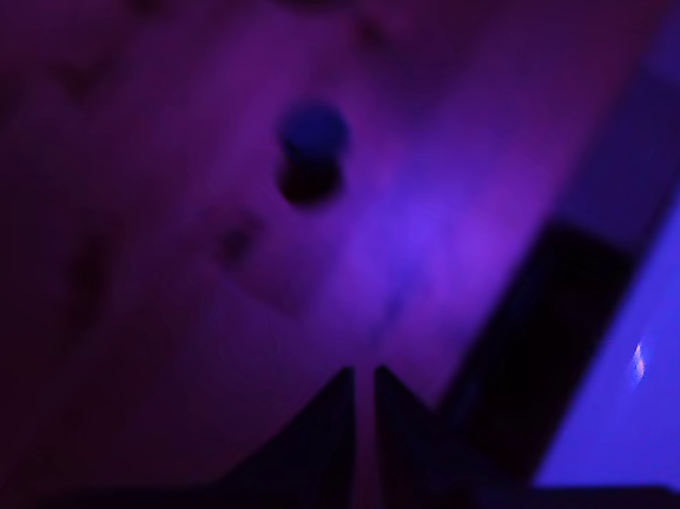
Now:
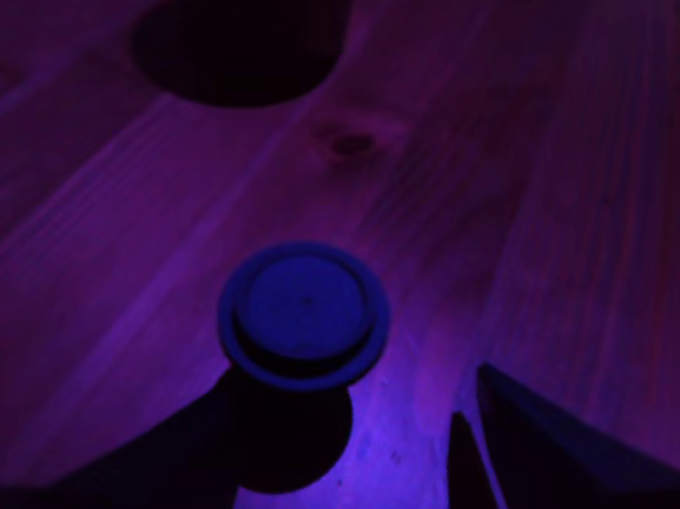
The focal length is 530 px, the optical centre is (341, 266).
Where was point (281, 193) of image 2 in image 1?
[322, 60]
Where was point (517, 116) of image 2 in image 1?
[481, 2]
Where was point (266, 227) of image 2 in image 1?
[313, 81]
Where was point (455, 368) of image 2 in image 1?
[395, 160]
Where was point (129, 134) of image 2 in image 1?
[243, 20]
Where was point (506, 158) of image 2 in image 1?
[462, 35]
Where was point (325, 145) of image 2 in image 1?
[352, 26]
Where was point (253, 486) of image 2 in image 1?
[298, 201]
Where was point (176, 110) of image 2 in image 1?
[268, 1]
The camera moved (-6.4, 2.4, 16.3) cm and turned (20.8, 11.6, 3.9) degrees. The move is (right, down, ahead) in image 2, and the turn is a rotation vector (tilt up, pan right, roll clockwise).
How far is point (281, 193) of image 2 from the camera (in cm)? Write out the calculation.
Same point in image 1: (322, 60)
Lens distortion: small
With the camera's turn undone = (322, 60) rotated by (-20.8, -11.6, -3.9) degrees = (209, 265)
Parallax in x = 209 - 281 = -72 px
Pixels from centre = 209 - 341 = -132 px
Depth = (focal length * move right - pixels from centre * move ahead) / parallax = (530 * (-6.4) - (-132) * 16.3) / (-72) = (-3392 - (-2151.6)) / (-72) = -1240.4 / (-72) = 17.2 cm
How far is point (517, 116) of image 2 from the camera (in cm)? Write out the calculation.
Same point in image 1: (481, 2)
Lens distortion: small
With the camera's turn undone = (481, 2) rotated by (-20.8, -11.6, -3.9) degrees = (352, 213)
Parallax in x = 352 - 517 = -165 px
Pixels from centre = 352 - 341 = 11 px
Depth = (focal length * move right - pixels from centre * move ahead) / parallax = (530 * (-6.4) - 11 * 16.3) / (-165) = (-3392 - 179.3) / (-165) = -3571.3 / (-165) = 21.6 cm
